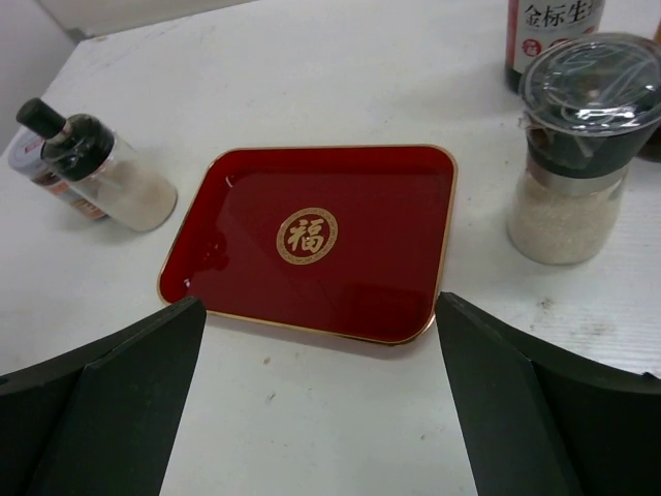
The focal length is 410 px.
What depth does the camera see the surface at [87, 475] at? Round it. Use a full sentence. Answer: The estimated depth of the surface at [87, 475] from the camera is 0.08 meters.
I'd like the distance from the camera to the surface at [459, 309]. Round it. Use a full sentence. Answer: Along the camera's viewing axis, the surface at [459, 309] is 0.12 meters out.
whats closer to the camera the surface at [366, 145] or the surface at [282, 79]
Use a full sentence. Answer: In the comparison between the surface at [366, 145] and the surface at [282, 79], the closer to the camera is the surface at [366, 145].
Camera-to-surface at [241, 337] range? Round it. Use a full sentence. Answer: The camera is separated from the surface at [241, 337] by 0.32 meters.
